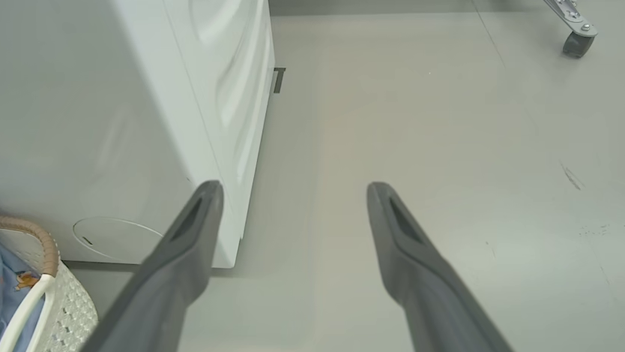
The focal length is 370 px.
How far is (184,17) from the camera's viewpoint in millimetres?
291

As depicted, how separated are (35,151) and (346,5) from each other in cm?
92.4

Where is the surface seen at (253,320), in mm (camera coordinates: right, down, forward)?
(-70, 171, 426)

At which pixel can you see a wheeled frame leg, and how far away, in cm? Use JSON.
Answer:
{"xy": [574, 42], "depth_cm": 80.1}

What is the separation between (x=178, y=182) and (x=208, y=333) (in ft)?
0.68

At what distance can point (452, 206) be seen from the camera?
0.54 meters

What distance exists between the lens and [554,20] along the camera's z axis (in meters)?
0.93

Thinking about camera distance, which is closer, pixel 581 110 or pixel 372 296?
pixel 372 296

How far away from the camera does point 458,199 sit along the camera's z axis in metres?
0.55

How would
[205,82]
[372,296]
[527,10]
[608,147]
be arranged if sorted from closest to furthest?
[205,82] < [372,296] < [608,147] < [527,10]

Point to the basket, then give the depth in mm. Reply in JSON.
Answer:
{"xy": [64, 317], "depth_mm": 331}

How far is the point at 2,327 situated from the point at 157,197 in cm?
24.6

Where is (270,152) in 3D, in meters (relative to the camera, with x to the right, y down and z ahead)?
(-0.072, -0.038, 0.624)

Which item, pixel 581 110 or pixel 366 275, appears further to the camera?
pixel 581 110

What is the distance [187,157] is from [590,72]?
2.675 ft

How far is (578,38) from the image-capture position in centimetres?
79.2

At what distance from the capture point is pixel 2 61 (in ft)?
0.72

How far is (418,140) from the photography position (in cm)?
63.8

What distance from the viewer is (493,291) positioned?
1.471 ft
